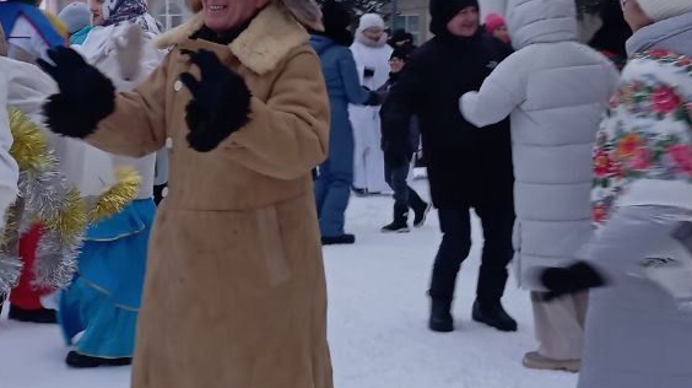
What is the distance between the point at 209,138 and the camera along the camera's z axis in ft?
9.90

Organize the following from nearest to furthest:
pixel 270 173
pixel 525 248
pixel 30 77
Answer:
pixel 270 173 < pixel 30 77 < pixel 525 248

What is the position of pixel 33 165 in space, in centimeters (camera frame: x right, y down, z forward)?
(-103, -10, 412)

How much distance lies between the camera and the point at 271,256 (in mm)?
3480

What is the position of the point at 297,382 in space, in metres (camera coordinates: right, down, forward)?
(-0.14, 0.53, 3.57)

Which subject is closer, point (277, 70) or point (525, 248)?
point (277, 70)

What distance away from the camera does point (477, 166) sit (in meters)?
6.91

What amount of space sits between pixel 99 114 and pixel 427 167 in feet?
12.7

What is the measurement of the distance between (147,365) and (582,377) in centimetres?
122

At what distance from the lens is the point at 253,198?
11.4 feet

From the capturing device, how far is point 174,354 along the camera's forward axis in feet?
11.6

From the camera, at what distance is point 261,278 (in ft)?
11.5

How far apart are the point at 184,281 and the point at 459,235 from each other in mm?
3659

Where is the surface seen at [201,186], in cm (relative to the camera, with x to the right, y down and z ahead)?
(-40, -2, 349)

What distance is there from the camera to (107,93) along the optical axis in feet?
11.2

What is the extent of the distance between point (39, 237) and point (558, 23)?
274 cm

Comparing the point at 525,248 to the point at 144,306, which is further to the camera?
the point at 525,248

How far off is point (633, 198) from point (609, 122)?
23cm

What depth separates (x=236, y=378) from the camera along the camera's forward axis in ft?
11.5

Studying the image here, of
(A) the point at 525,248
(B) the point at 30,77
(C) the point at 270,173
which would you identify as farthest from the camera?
(A) the point at 525,248

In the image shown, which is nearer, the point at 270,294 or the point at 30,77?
the point at 270,294

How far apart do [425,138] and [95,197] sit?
2.22 m

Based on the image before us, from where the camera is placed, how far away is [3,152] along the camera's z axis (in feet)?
9.00
